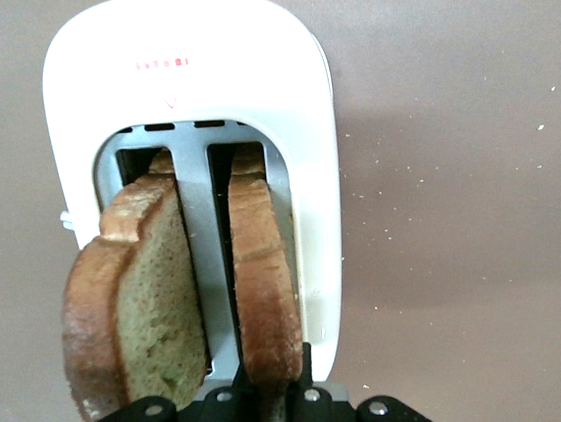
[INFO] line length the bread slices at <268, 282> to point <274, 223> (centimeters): 2.8
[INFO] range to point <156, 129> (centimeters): 17.3
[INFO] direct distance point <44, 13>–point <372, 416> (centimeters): 35.0
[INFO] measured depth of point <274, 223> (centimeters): 15.0
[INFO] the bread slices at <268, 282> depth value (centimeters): 12.8
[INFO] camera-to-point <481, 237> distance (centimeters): 34.6
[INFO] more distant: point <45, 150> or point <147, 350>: point <45, 150>
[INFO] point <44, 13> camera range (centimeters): 30.5
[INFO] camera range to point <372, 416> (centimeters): 10.4
